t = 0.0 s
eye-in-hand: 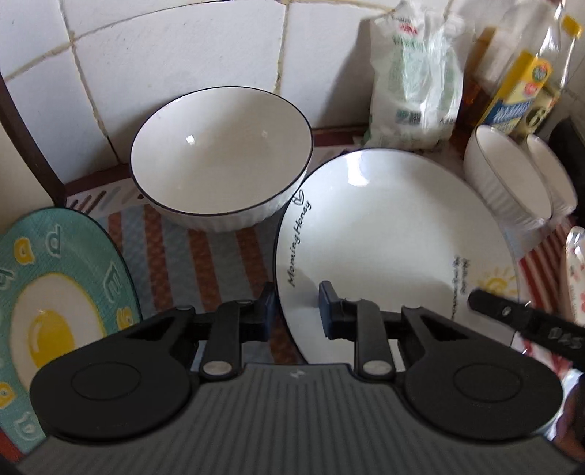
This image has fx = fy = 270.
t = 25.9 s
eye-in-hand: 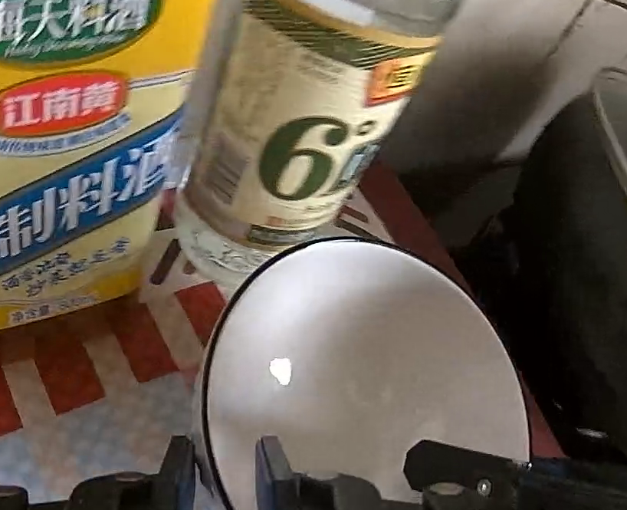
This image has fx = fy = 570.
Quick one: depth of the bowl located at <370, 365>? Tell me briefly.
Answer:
About 7.8 inches from the camera.
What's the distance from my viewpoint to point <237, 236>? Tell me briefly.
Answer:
Somewhere near 8.6 inches.
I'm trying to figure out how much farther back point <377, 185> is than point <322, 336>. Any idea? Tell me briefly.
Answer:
Estimated 5.1 inches.
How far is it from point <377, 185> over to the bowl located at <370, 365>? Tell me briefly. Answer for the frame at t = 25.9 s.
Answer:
Close to 5.8 inches.
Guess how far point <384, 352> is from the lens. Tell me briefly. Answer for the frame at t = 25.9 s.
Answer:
Approximately 7.8 inches.
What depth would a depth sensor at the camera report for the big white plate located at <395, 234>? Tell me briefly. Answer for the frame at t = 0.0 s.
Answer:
That's 7.9 inches.
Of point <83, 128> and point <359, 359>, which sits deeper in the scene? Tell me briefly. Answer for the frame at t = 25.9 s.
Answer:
Point <359, 359>, it's more distant.
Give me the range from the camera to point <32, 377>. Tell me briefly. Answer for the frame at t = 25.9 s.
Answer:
Point <32, 377> sits about 7.5 inches away.
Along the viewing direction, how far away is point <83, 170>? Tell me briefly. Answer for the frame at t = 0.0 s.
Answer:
Approximately 7.8 inches.
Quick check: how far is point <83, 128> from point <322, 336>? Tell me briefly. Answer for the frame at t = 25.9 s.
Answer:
I'd say 4.3 inches.
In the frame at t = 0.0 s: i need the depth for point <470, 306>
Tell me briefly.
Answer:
Point <470, 306> sits about 6.6 inches away.
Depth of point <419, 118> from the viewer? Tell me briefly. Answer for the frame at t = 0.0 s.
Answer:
Around 8.5 inches.
